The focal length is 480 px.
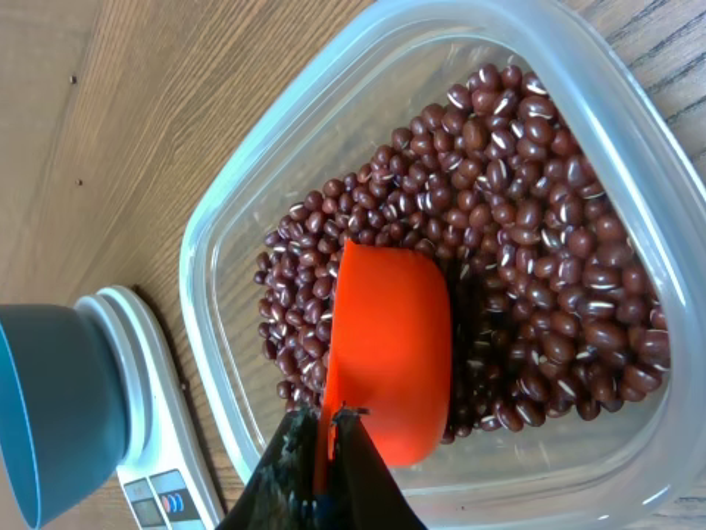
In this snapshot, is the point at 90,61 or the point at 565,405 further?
the point at 90,61

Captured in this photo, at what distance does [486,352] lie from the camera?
0.142 m

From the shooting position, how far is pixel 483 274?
0.142 metres

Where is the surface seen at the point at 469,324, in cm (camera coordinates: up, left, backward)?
(-1.8, -3.5, -14.6)

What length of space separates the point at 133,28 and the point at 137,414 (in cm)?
28.4

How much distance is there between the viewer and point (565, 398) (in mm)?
119

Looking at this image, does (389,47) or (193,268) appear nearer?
(389,47)

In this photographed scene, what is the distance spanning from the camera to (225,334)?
0.180 metres

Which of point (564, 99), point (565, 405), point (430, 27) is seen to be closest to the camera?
point (564, 99)

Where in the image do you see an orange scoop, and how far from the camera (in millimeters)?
(391,346), 118 millimeters

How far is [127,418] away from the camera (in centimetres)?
34.2

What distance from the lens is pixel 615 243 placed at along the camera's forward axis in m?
0.108

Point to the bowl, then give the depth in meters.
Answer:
(43, 405), 0.288 meters

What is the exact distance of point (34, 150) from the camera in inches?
21.12

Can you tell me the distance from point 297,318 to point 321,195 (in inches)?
1.78

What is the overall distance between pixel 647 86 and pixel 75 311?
38.0cm

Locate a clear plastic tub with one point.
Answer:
(692, 221)

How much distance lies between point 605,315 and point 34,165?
0.646m

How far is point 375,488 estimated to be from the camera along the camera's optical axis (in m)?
0.063

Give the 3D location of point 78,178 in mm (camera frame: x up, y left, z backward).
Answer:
(88, 281, -476)
